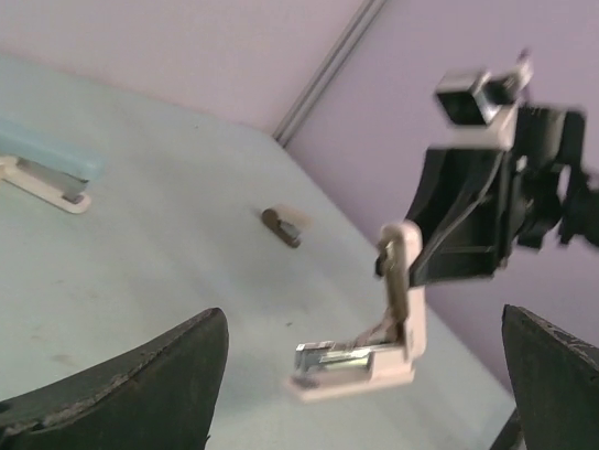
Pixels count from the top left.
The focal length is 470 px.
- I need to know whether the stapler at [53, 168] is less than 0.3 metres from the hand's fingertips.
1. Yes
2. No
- 2
